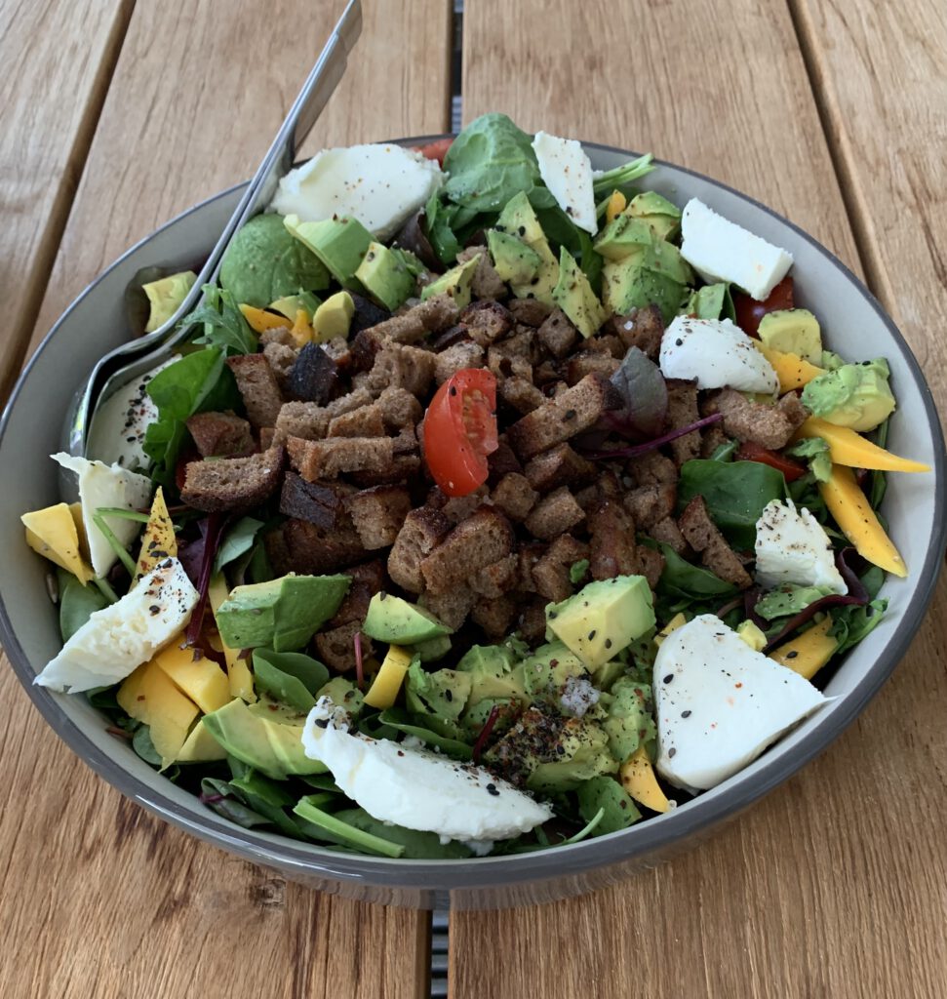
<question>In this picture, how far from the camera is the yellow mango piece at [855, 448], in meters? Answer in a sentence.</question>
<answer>The yellow mango piece at [855, 448] appears at a camera distance of 0.441 meters.</answer>
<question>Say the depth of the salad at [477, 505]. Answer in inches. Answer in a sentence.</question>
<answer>From the viewpoint of this photo, the salad at [477, 505] is 17.0 inches away.</answer>
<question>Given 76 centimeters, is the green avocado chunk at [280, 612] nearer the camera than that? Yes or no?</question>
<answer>yes</answer>
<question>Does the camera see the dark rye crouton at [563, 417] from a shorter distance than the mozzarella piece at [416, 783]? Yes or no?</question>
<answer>no</answer>
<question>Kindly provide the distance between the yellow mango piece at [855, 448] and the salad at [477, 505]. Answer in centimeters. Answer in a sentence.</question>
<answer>The 3D distance between the yellow mango piece at [855, 448] and the salad at [477, 505] comes to 11.7 centimeters.</answer>
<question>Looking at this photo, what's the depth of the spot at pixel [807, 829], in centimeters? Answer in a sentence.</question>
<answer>In camera coordinates, the spot at pixel [807, 829] has a depth of 41.5 centimeters.</answer>
